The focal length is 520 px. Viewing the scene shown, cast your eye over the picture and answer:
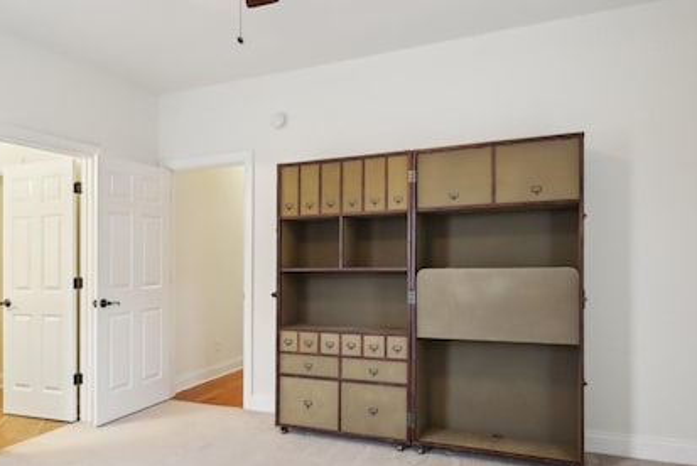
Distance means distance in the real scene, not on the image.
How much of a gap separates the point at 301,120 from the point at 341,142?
1.35 feet

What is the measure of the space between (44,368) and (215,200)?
231 centimetres

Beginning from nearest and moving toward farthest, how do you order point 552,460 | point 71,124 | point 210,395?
point 552,460, point 71,124, point 210,395

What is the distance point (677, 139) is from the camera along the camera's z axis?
324cm

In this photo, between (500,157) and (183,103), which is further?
(183,103)

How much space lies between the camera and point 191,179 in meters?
5.06

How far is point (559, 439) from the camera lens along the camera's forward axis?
3.20 meters

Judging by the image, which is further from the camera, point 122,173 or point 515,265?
point 122,173

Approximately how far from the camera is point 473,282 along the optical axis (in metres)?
3.15

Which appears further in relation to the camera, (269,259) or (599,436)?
(269,259)

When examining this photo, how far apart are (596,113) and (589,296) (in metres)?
1.15

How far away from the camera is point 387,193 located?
11.2 feet

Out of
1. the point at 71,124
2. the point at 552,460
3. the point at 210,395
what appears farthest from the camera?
the point at 210,395

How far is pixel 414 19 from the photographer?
3.41 metres

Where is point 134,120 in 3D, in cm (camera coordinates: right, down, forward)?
(-186, -96, 444)

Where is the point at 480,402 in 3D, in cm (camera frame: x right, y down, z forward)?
(86, 112, 338)

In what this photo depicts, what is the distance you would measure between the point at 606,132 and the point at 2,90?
3.88 m

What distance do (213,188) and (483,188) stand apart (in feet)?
10.4

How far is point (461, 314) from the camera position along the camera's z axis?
10.4 ft

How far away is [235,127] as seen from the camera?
444 centimetres

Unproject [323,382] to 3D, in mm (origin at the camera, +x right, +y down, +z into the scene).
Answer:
(-179, 1033, 3496)

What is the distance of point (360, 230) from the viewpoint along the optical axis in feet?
12.5

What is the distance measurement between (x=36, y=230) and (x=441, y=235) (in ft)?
10.4
